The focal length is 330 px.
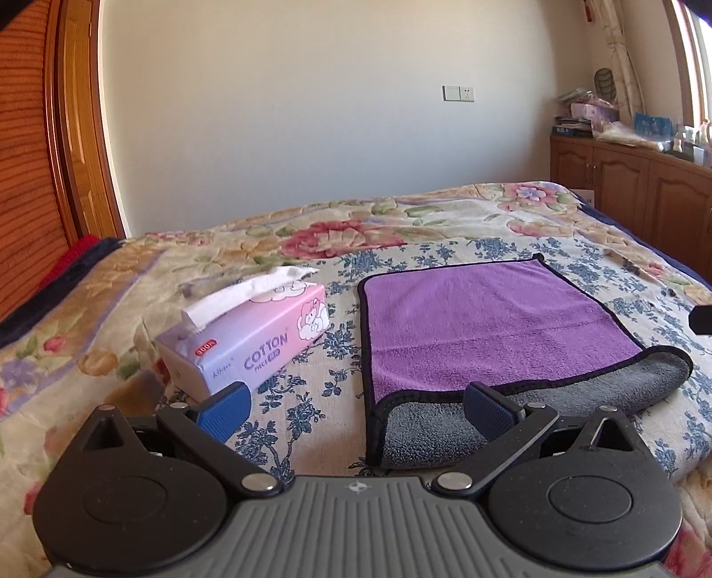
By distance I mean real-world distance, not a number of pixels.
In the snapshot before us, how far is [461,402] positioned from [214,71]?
1.769m

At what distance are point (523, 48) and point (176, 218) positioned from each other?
216.2 cm

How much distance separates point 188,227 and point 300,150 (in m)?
0.735

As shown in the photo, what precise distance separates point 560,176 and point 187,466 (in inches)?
80.15

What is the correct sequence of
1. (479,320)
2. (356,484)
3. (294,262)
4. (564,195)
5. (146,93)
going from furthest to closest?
(146,93)
(564,195)
(294,262)
(479,320)
(356,484)

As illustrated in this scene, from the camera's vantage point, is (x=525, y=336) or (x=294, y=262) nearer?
(x=525, y=336)

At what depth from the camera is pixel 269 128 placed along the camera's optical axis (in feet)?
4.621

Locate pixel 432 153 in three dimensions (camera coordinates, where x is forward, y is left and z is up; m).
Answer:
(1.546, -0.376, 0.794)

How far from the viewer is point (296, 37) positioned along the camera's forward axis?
3.874ft

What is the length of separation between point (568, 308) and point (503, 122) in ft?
5.316

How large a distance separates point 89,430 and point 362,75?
1714mm

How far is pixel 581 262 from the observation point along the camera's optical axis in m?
0.450

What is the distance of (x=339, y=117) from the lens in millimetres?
1421

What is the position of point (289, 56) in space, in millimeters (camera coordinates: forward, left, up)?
(1231, 336, 1214)

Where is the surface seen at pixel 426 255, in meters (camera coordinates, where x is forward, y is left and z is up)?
(0.519, -0.108, 0.083)

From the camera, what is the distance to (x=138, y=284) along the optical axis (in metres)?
0.538

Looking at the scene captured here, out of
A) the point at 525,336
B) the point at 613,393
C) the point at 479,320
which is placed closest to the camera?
the point at 613,393

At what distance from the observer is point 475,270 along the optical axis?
447mm

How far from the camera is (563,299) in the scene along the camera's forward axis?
34.8 centimetres

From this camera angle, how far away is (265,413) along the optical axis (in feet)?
0.811

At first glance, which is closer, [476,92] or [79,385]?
[79,385]

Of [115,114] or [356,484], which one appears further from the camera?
[115,114]

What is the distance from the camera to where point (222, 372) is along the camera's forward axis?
0.773 feet
